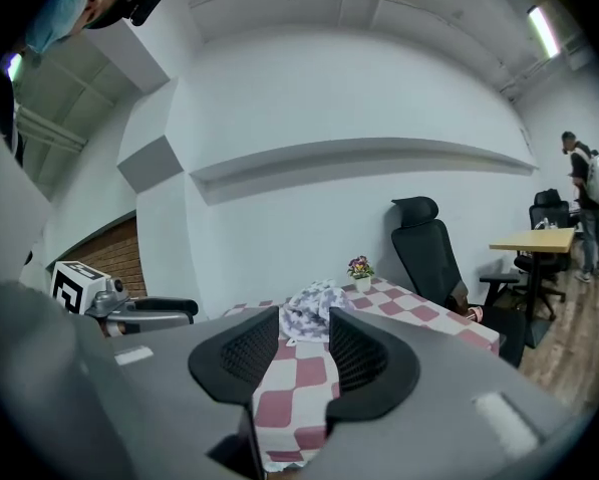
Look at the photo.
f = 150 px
<question>What's the as-the-crow-flies distance from the towel @ column 315, row 310 to the spot at column 301, row 281?</question>
<answer>~339 millimeters</answer>
<question>From where the camera stands, is the towel @ column 315, row 310 or the spot at column 282, row 268 closer?</question>
<answer>the towel @ column 315, row 310</answer>
<question>Report the depth value at the spot at column 338, row 345.</question>
<answer>~93 millimeters</answer>
